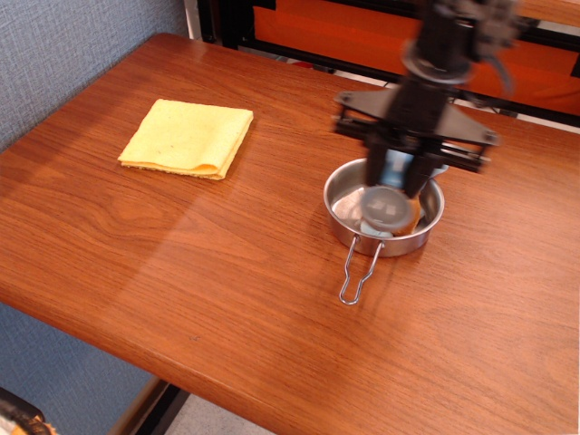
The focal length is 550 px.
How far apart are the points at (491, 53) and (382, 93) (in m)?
0.078
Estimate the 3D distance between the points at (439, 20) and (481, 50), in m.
0.027
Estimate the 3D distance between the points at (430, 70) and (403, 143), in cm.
6.6
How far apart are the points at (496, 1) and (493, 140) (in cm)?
10.5
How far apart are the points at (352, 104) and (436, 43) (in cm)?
6.9
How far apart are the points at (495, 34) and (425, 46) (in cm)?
3.6
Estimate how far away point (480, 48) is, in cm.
28.0
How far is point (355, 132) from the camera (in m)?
0.363
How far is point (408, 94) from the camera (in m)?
0.320
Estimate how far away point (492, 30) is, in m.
0.272
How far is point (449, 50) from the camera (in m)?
0.287
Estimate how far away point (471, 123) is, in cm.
34.6
